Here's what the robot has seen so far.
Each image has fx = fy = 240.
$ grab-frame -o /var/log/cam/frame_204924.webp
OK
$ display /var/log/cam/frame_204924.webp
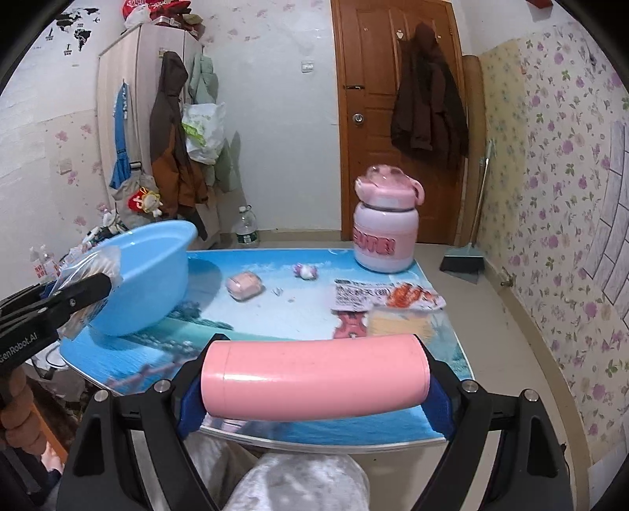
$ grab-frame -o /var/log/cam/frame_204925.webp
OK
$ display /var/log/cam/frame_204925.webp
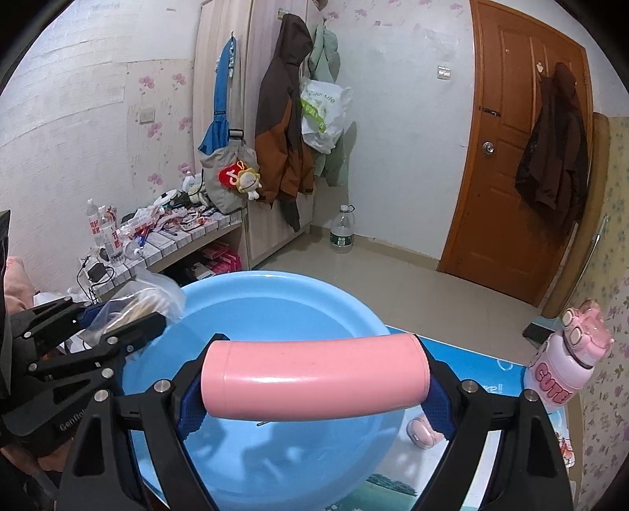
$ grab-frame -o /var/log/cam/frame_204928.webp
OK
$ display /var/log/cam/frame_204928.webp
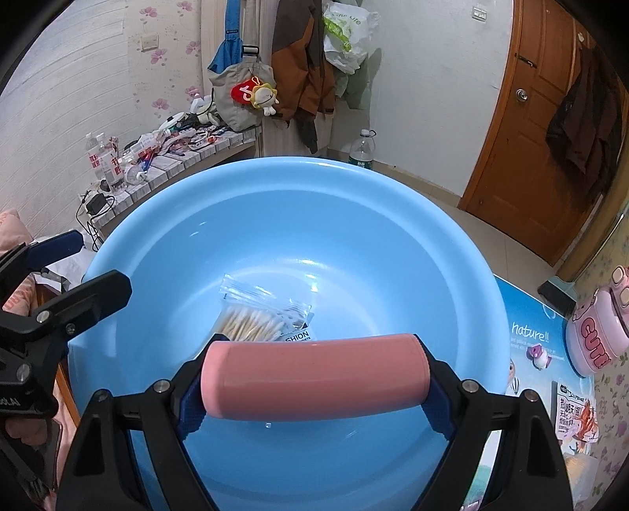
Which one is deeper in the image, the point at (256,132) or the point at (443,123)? the point at (443,123)
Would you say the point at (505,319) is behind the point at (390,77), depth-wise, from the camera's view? nope
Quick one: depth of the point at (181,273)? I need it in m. 0.181 m
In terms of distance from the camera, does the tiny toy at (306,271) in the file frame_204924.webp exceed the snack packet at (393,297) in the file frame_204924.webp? yep
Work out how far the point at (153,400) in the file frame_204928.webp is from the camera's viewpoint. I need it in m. 0.058 m
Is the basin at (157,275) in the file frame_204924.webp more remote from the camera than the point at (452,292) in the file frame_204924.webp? nope
